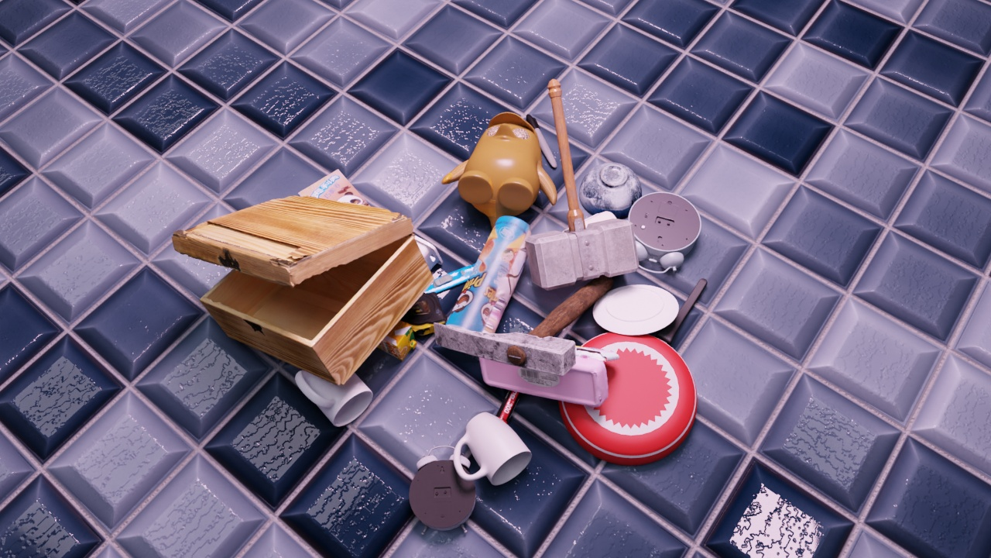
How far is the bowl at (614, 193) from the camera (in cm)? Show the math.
Edge pixels: (578, 190), (642, 190)
Real size parallel to the image plane: about 11.3 cm
Size in the image = 642 - 578 = 64 px
Focal length: about 710 px
Distance from the camera = focal length * real size / size in the image = 710 * 11.3 / 64 = 125.4 cm
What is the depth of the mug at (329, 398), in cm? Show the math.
Edge pixels: (299, 370), (349, 423)
Real size parallel to the image plane: about 10.9 cm
Size in the image = sqrt((349 - 299)^2 + (423 - 370)^2) = 73 px
Distance from the camera = focal length * real size / size in the image = 710 * 10.9 / 73 = 106.0 cm
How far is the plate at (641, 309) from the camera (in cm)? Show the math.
Edge pixels: (592, 309), (679, 309)
Real size parallel to the image plane: about 13.8 cm
Size in the image = 679 - 592 = 87 px
Distance from the camera = focal length * real size / size in the image = 710 * 13.8 / 87 = 112.6 cm
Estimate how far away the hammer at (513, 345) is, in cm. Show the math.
Edge pixels: (435, 336), (611, 285)
Real size parallel to the image plane: about 28.3 cm
Size in the image = sqrt((611 - 435)^2 + (336 - 285)^2) = 183 px
Distance from the camera = focal length * real size / size in the image = 710 * 28.3 / 183 = 109.8 cm
